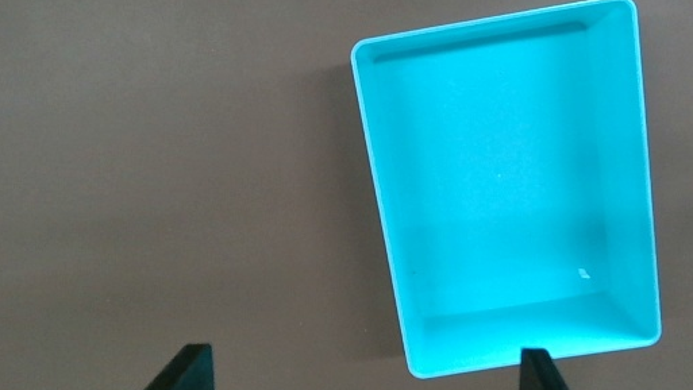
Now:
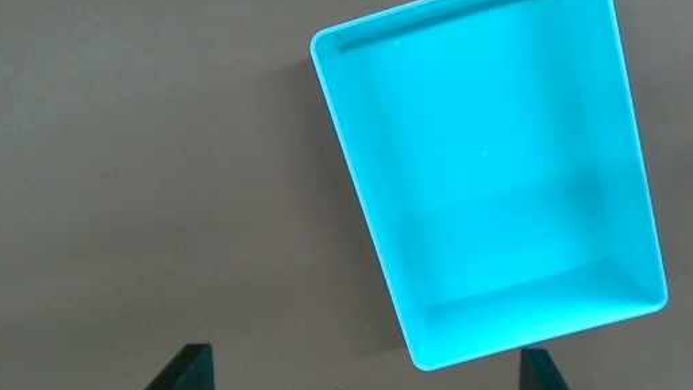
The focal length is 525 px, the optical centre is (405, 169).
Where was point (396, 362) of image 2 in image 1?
[390, 368]
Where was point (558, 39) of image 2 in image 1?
[582, 76]
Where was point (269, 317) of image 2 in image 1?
[271, 310]
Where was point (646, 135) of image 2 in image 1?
[655, 177]
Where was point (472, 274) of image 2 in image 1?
[473, 291]
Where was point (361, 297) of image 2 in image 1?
[363, 301]
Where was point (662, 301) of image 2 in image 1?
[654, 337]
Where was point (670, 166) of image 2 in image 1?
[675, 210]
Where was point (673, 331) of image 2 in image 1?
[661, 370]
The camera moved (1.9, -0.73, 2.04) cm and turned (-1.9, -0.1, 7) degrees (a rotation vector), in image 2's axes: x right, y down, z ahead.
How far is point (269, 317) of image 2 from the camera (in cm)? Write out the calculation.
Match in image 1: (271, 310)
Lens distortion: small
Without the rotation = (271, 310) rotated by (1.9, 0.1, -7) degrees = (290, 307)
Parallax in x = 290 - 269 = 21 px
Pixels from centre = 290 - 405 = -115 px
Depth = (focal length × move right - pixels from centre × move ahead) / parallax = (525 × 1.9 - (-115) × 2.04) / 21 = (997.5 - (-234.6)) / 21 = 1232.1 / 21 = 58.7 cm
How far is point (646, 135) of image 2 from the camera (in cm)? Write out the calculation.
Match in image 1: (655, 177)
Lens distortion: small
Without the rotation = (655, 177) rotated by (1.9, 0.1, -7) degrees = (654, 129)
Parallax in x = 654 - 646 = 8 px, too small to triangulate
Depth by eye ≈ 53.7 cm
